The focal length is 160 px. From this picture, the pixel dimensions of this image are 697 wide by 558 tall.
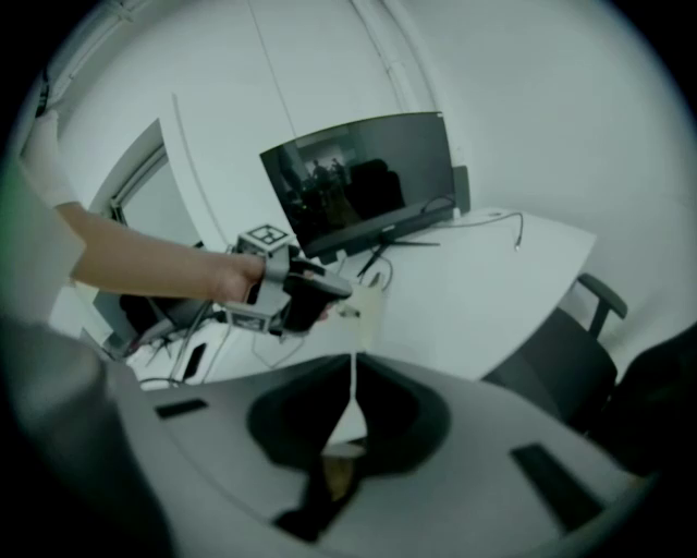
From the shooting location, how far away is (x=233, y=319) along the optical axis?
0.561 ft

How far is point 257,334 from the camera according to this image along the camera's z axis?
1.465ft

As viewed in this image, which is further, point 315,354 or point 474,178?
point 474,178

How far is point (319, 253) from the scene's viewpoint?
0.55 metres

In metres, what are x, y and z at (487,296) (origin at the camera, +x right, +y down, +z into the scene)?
(0.295, 0.046, 0.302)

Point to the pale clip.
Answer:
(368, 315)

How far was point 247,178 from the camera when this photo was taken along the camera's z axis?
0.55m

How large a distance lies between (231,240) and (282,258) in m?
0.64

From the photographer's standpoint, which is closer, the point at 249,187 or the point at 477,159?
the point at 249,187

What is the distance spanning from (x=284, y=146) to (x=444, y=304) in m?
0.58

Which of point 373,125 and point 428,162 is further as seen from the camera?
point 428,162

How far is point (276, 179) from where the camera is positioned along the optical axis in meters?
0.41

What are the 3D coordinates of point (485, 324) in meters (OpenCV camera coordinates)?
(0.249, 0.091, 0.255)

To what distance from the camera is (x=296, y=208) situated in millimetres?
460

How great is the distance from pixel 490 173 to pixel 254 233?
42.20 inches

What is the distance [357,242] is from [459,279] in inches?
15.96

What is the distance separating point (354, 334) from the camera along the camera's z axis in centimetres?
35.1

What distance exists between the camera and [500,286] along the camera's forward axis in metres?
0.31
